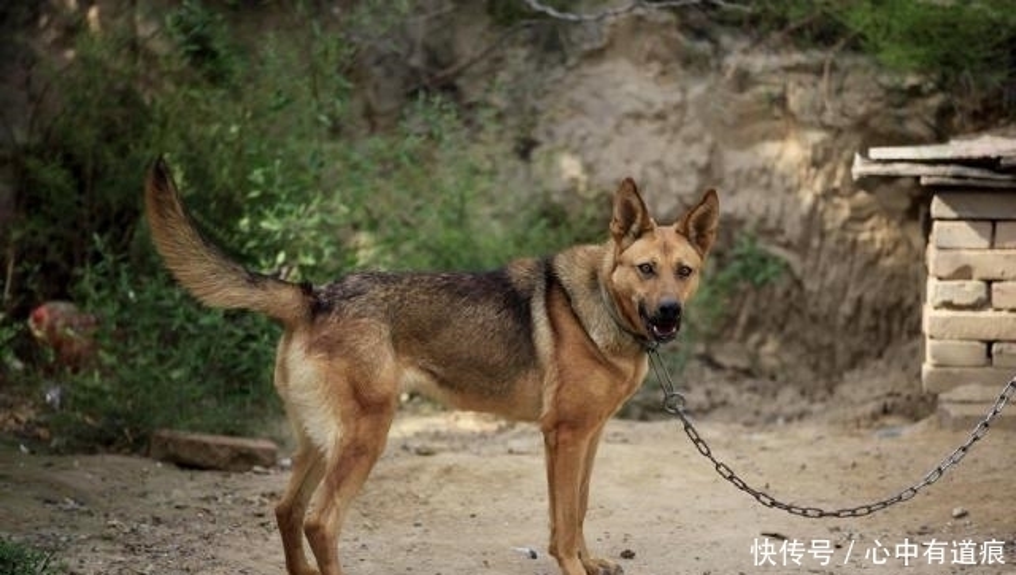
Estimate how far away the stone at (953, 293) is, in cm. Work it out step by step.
Edges: (925, 293), (989, 295)
Real size ≈ 40.0 cm
Size in the image = sqrt((989 - 925)^2 + (295 - 293)^2) = 64 px
Focal length ≈ 1400 px
Depth = focal length * real size / size in the image = 1400 * 40.0 / 64 = 875.0 cm
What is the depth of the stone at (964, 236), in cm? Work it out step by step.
Edges: (930, 234), (992, 235)
Real size ≈ 39.0 cm
Size in the image = sqrt((992 - 930)^2 + (235 - 234)^2) = 62 px
Depth = focal length * real size / size in the image = 1400 * 39.0 / 62 = 880.6 cm
